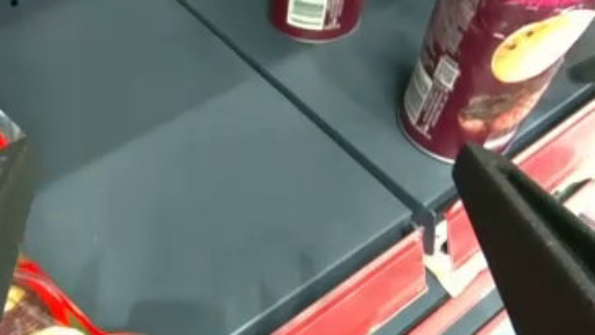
The segment joining the surface at (214, 53) and the surface at (212, 23) has a length of 0.032m.
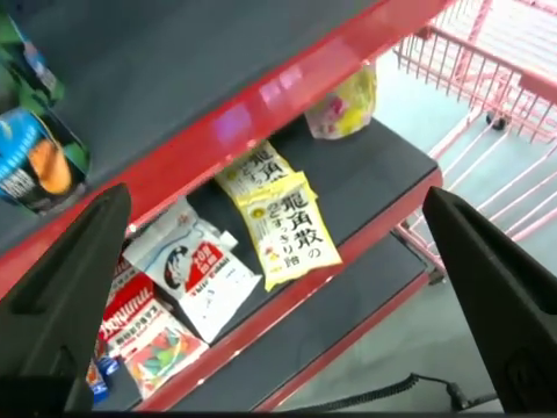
The segment joining the surface at (335, 123) and the surface at (462, 171) has a length of 0.672m.
